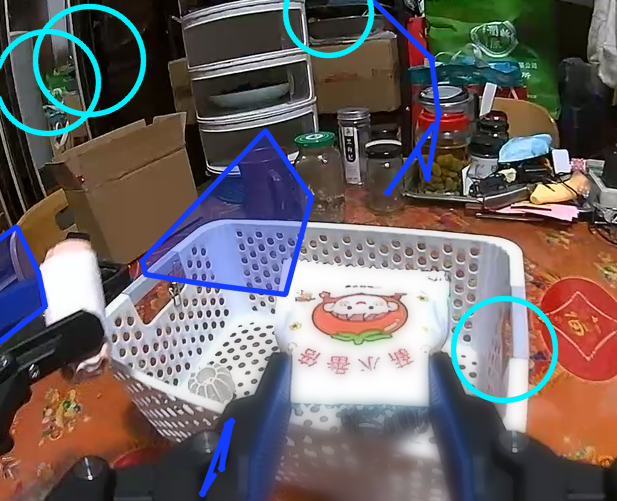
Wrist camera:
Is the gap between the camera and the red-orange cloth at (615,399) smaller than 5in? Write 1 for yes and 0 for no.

0

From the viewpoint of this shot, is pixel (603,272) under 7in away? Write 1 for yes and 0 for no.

0

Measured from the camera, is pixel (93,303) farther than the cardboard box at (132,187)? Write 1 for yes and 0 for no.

0

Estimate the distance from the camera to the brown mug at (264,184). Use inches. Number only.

25.7

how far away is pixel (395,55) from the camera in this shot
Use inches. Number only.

39.2

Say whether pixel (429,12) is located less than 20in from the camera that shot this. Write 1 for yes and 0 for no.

0

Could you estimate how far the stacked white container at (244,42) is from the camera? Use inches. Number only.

25.1

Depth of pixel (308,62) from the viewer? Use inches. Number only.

28.3

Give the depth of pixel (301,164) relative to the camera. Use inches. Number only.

23.8

